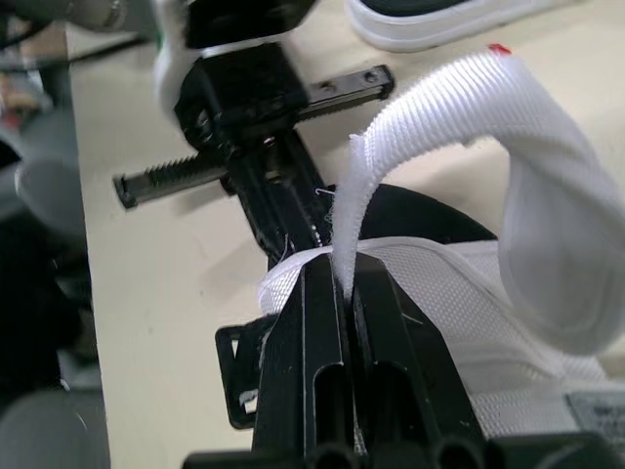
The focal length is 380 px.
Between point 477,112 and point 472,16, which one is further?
point 472,16

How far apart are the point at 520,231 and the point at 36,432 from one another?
0.298 m

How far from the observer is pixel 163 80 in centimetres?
14.4

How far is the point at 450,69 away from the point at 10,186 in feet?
1.347

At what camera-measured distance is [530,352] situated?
10.2 centimetres

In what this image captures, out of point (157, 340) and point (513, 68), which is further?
point (157, 340)

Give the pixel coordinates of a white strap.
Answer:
(547, 195)

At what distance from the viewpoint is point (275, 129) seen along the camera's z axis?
0.476ft

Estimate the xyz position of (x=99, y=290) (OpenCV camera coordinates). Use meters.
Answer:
(-0.108, 0.027, 0.188)

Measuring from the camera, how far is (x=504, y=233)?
9.7 cm

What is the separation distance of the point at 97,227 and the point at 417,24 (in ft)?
0.719

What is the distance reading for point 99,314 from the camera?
0.183 m

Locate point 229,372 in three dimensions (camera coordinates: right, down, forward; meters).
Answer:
(-0.023, 0.037, 0.102)

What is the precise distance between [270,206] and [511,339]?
9.1 cm

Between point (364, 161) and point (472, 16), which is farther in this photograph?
point (472, 16)

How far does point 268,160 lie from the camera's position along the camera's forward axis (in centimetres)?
15.1

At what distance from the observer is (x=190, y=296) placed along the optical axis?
0.181m

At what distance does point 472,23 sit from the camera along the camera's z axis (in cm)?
22.8
